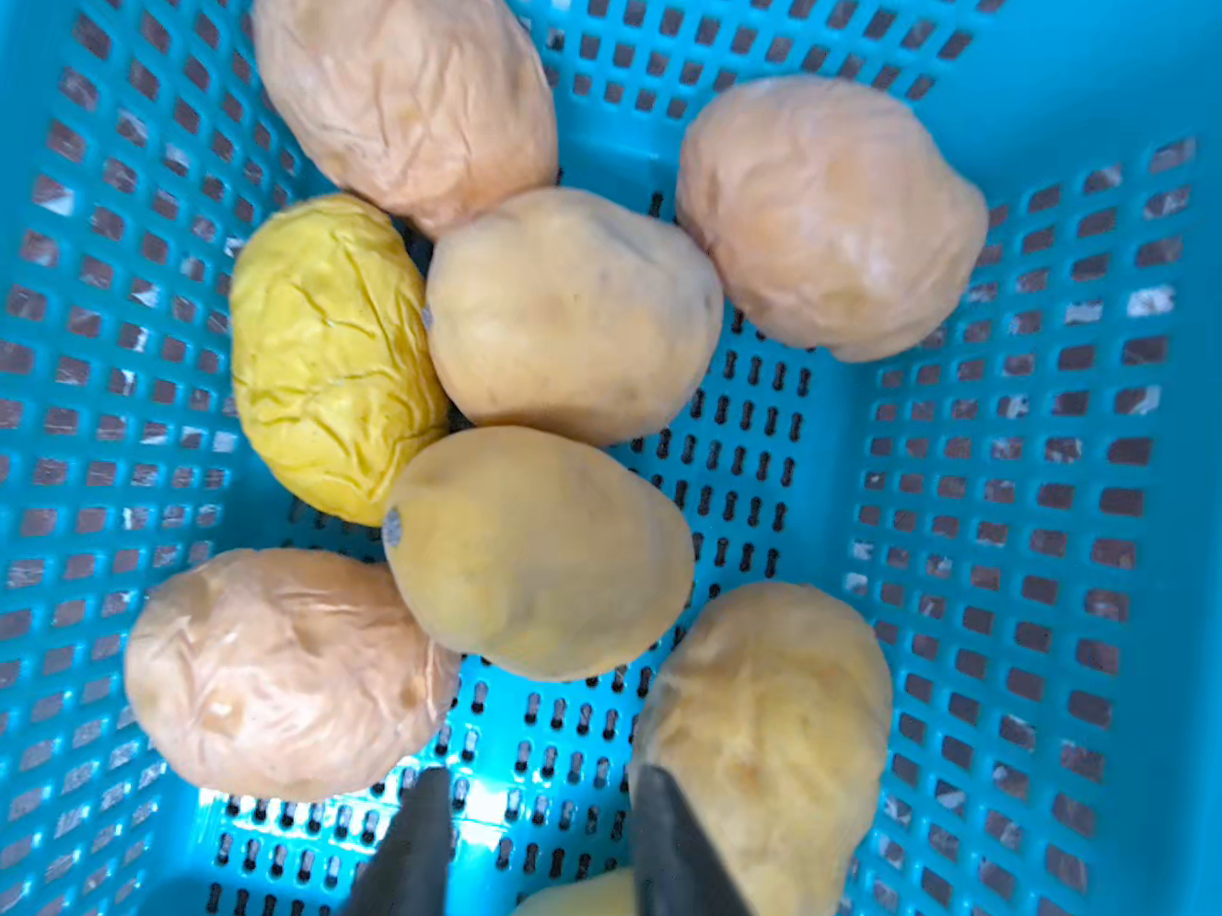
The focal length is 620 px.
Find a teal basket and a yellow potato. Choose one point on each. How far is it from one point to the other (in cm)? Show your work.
Teal basket: pixel (1033, 486), depth ≈ 15.4 cm
Yellow potato: pixel (333, 375), depth ≈ 16.0 cm
Gap across the image ≈ 17.8 cm
Depth gap = 16.0 - 15.4 = 0.6 cm
Distance = √(gap across the image² + depth gap²) = √(17.8² + 0.6²) = 17.8 cm
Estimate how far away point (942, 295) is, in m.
0.17
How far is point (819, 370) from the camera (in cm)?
21.9
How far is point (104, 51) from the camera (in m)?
0.13
